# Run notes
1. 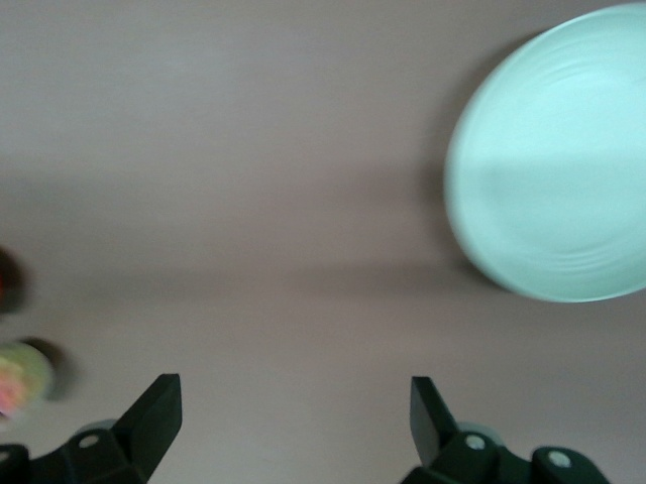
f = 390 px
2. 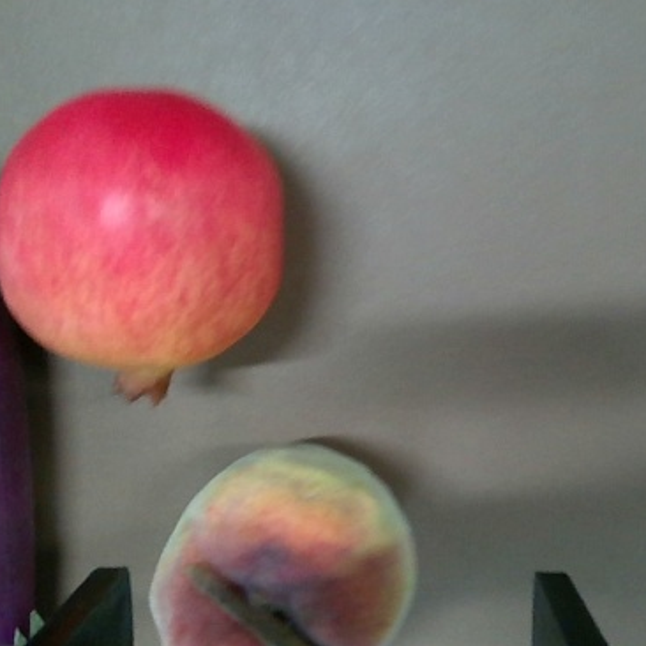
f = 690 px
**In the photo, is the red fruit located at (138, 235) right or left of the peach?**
left

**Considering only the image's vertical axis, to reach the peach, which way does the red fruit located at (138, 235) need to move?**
down

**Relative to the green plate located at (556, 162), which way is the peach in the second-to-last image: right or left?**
left

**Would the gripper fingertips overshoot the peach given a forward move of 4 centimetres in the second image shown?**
yes

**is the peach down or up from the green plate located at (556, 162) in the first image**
down

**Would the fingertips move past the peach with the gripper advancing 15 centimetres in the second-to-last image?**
no

